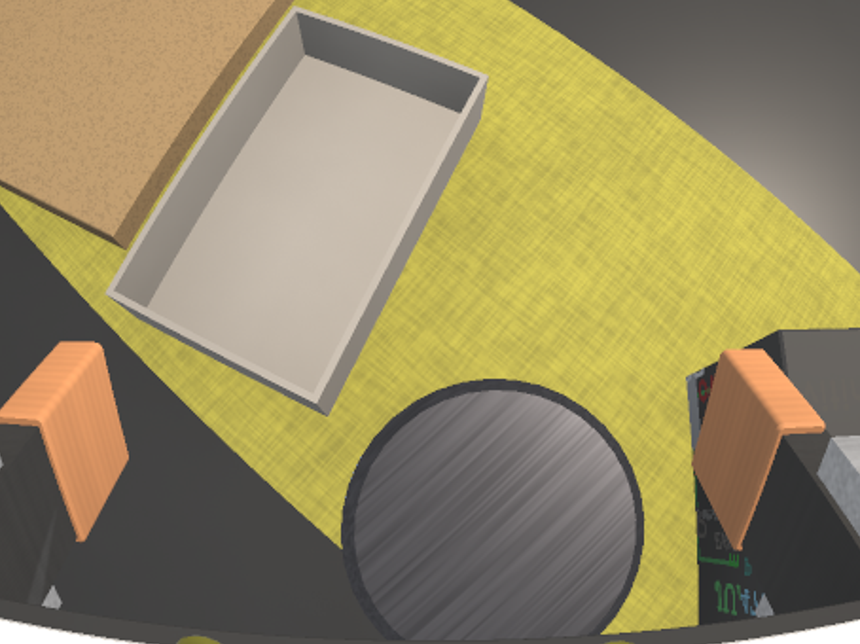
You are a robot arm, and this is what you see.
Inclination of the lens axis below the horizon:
74°
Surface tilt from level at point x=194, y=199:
90°
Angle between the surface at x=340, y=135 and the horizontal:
0°
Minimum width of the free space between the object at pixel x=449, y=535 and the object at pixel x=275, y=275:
1.9 centimetres
